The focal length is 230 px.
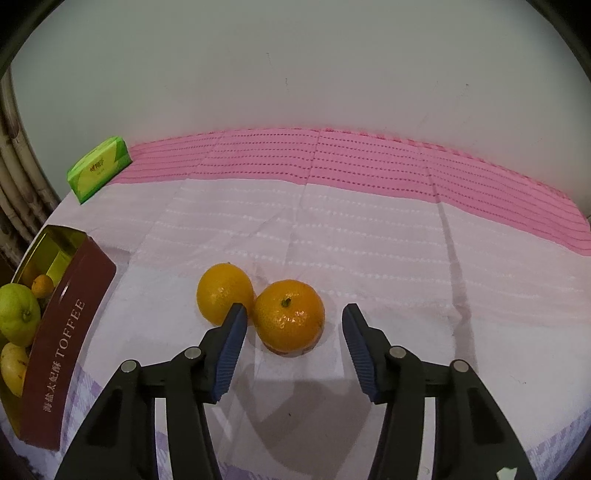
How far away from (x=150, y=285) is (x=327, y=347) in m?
0.146

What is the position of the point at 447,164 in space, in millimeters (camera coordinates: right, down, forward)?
(210, -118, 244)

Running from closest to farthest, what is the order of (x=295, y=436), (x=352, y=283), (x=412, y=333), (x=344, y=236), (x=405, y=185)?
(x=295, y=436) < (x=412, y=333) < (x=352, y=283) < (x=344, y=236) < (x=405, y=185)

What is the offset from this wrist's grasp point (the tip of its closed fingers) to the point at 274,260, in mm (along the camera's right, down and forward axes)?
(-16, -29, 39)

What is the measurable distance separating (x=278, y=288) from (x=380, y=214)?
12.7 centimetres

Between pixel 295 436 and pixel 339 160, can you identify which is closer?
pixel 295 436

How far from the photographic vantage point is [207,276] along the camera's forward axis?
0.128 m

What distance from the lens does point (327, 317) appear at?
0.138m

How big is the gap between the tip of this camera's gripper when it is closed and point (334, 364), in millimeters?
39

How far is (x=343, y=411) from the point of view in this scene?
0.101 metres

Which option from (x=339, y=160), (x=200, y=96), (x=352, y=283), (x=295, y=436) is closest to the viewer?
(x=295, y=436)

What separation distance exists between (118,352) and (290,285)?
14.5cm

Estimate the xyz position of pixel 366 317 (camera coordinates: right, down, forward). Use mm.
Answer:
(46, 43, 136)

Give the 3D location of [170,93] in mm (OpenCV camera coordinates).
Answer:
(-218, -276, 283)

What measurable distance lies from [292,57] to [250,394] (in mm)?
367

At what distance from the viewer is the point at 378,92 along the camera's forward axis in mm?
243

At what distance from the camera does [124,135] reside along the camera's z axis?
1.171 feet

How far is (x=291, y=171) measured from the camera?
241 mm

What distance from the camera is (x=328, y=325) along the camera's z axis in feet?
0.443

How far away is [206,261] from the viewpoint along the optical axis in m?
0.171

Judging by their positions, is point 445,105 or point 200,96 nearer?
point 445,105

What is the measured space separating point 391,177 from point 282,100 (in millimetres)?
196

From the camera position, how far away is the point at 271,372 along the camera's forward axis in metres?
0.118

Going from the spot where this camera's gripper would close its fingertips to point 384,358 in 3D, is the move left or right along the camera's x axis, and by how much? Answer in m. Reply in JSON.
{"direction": "right", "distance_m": 0.030}

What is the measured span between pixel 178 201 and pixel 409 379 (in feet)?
0.837

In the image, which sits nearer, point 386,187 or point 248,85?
point 386,187

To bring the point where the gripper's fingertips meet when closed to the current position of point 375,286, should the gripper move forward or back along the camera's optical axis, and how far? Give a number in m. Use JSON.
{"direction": "forward", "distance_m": 0.020}
